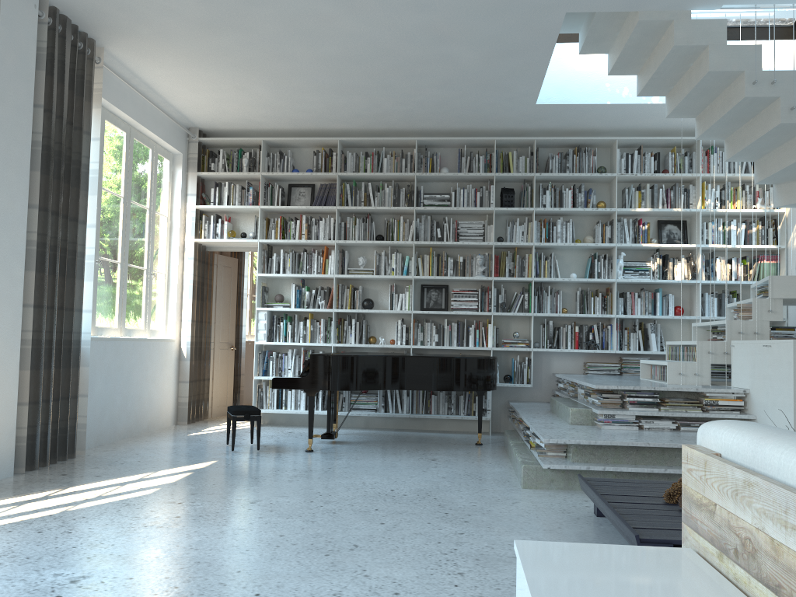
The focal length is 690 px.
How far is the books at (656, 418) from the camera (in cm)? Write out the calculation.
Edges: (636, 418), (671, 418)
Physical span: about 25.4 cm
Apparent span = 671 - 636 = 35 px
Distance from the camera = focal length * physical span / apparent span = 690 * 25.4 / 35 = 500.7 cm
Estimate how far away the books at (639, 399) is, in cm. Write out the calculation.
Edges: (623, 400), (659, 399)
Physical span: about 26.8 cm
Apparent span = sqrt((659 - 623)^2 + (400 - 399)^2) = 36 px
Distance from the camera = focal length * physical span / apparent span = 690 * 26.8 / 36 = 513.7 cm
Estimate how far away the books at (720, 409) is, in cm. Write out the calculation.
Edges: (701, 409), (743, 409)
Physical span: about 31.5 cm
Apparent span = 743 - 701 = 42 px
Distance from the camera = focal length * physical span / apparent span = 690 * 31.5 / 42 = 517.5 cm
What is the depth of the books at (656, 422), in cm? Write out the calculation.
Edges: (639, 422), (672, 422)
Physical span: about 24.7 cm
Apparent span = 672 - 639 = 33 px
Distance from the camera = focal length * physical span / apparent span = 690 * 24.7 / 33 = 516.5 cm
